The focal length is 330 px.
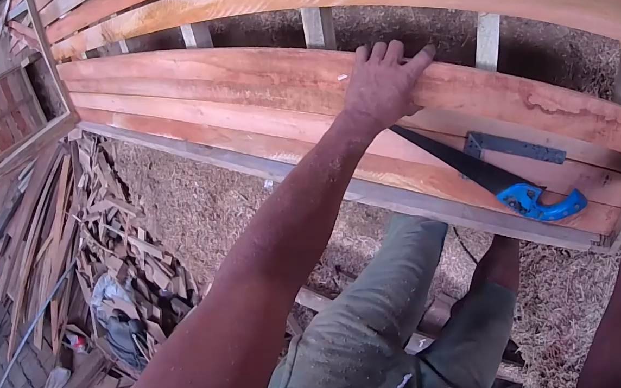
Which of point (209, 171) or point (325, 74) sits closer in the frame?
point (325, 74)

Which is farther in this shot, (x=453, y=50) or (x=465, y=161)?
(x=453, y=50)

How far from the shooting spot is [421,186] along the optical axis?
0.644m

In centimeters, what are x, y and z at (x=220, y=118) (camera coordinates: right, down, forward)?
(-21.7, -18.2, 77.4)

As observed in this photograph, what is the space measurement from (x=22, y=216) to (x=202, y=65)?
2.199 meters

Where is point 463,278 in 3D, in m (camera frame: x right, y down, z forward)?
(0.579, 0.324, 1.136)

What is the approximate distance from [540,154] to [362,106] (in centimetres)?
33.2

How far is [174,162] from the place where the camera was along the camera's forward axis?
143.7 cm

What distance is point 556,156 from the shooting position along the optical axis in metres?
0.454

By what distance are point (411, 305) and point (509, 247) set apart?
1.225 ft

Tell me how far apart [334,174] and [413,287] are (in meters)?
0.294

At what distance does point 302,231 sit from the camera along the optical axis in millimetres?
331

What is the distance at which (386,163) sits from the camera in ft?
2.138

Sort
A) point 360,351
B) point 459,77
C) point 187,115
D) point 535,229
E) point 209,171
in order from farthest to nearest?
point 209,171 → point 187,115 → point 535,229 → point 360,351 → point 459,77

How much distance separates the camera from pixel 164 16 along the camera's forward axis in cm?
62.2

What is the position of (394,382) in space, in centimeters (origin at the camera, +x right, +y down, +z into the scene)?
(14.5, 32.1, 48.7)

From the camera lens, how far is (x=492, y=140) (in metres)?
0.503

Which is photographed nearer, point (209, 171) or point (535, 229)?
point (535, 229)

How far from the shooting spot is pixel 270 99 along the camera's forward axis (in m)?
0.672

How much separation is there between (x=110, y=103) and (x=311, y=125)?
777mm

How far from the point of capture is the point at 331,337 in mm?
501

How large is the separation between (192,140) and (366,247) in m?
0.760

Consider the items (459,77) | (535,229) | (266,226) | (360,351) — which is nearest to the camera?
(266,226)
